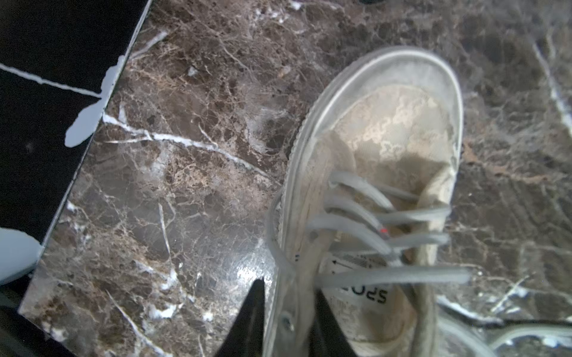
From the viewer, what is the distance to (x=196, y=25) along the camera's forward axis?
0.184 m

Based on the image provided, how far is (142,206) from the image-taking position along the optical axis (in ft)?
0.594

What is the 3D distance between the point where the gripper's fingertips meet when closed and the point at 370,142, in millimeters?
86

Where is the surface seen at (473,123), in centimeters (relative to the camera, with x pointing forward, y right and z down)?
(15.2, 14.7, -3.5)

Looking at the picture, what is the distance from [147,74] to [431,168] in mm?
238

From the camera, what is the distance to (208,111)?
0.178m

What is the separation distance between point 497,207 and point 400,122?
0.113m

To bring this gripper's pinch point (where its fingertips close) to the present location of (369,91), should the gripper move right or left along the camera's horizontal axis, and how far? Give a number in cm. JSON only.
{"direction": "right", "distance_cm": 4.8}

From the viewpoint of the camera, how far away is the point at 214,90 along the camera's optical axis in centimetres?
17.9

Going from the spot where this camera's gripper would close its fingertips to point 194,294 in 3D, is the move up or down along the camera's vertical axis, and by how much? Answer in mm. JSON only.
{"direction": "down", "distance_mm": 46}

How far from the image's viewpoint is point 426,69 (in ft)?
0.353

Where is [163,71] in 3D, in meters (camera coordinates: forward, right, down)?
(0.186, -0.109, -0.088)

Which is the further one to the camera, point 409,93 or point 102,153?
point 102,153

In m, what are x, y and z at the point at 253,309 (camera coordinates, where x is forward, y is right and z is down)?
(0.073, -0.010, 0.047)

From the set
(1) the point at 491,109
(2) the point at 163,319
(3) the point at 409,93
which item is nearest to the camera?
(3) the point at 409,93

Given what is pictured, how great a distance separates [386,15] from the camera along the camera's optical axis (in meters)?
0.164

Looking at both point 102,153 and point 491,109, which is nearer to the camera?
point 491,109

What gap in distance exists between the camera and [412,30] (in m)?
0.161

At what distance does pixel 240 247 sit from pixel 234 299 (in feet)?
0.133

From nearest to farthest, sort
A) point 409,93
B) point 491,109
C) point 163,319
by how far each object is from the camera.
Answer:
point 409,93, point 491,109, point 163,319

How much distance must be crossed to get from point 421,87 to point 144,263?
0.786 ft

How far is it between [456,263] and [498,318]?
0.144 ft

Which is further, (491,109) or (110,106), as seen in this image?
(110,106)

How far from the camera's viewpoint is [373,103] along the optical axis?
110mm

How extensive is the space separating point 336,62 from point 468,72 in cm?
10.0

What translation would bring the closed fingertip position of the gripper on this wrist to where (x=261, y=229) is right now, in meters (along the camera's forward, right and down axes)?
(0.072, -0.017, -0.007)

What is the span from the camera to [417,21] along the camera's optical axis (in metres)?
0.161
